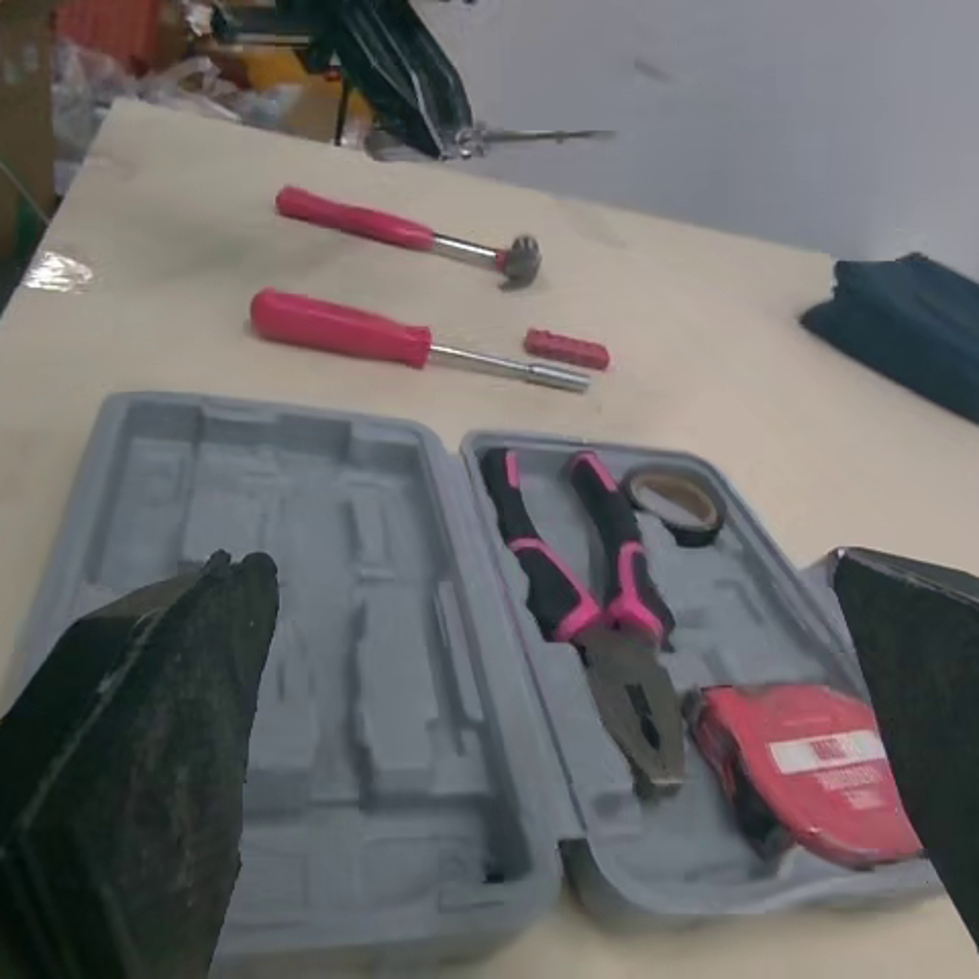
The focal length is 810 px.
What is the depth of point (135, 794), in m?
0.061
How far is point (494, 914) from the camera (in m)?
0.171
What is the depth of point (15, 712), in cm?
6.1
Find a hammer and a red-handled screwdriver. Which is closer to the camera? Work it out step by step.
Hammer: pixel (514, 264), depth ~ 54.2 cm
Red-handled screwdriver: pixel (284, 317), depth ~ 37.4 cm
Depths: 37.4 < 54.2
Closer: red-handled screwdriver
